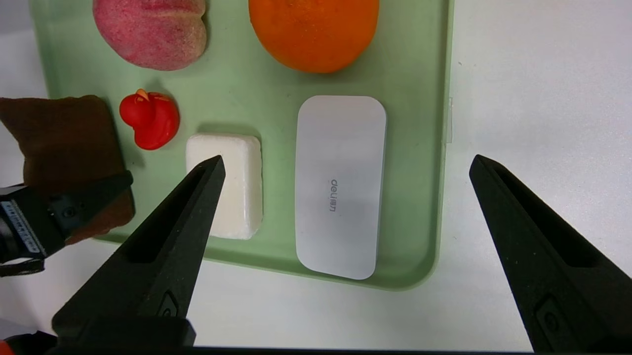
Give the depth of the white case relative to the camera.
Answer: About 8.7 inches.
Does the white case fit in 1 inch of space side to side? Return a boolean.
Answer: false
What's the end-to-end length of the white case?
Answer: I'd put the white case at 5.1 inches.
